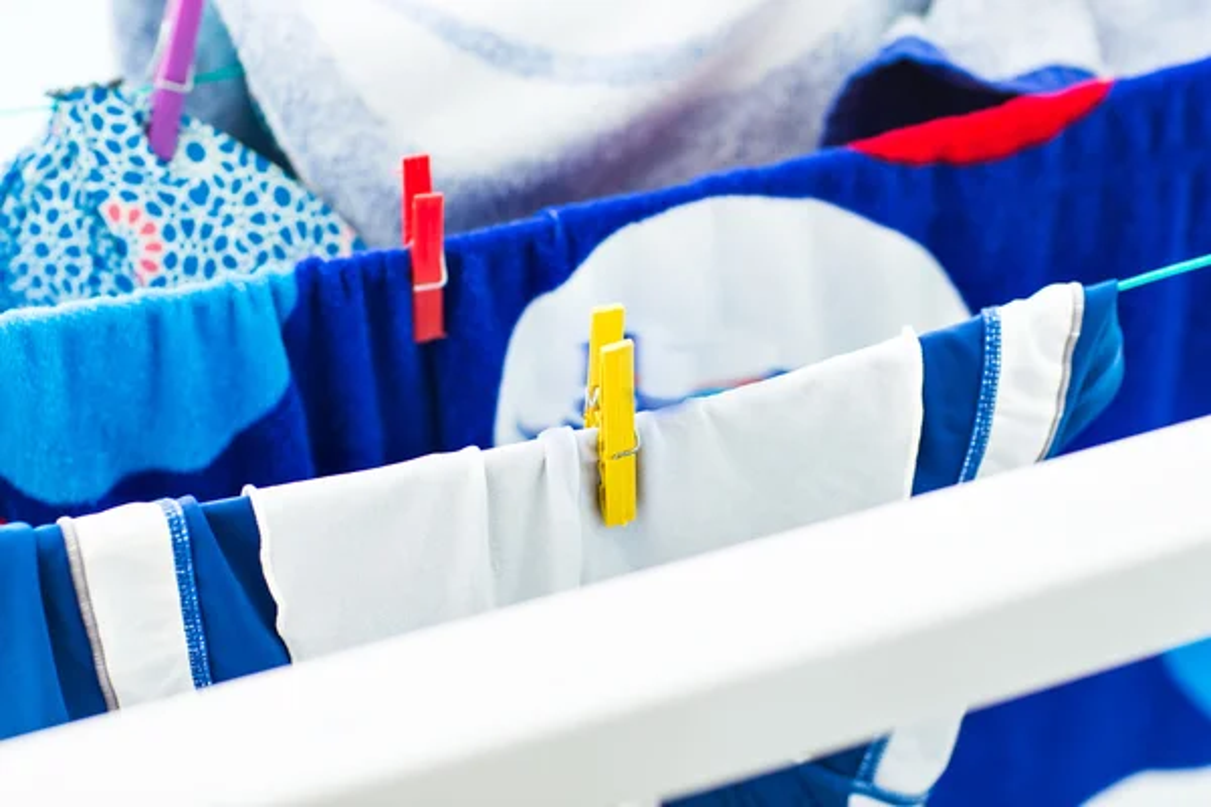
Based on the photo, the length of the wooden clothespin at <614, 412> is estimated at 2.9 inches.
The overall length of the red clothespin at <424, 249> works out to 2.7 inches.
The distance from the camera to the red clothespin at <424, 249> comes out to 27.3 inches.
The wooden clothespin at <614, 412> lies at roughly 25.1 inches from the camera.
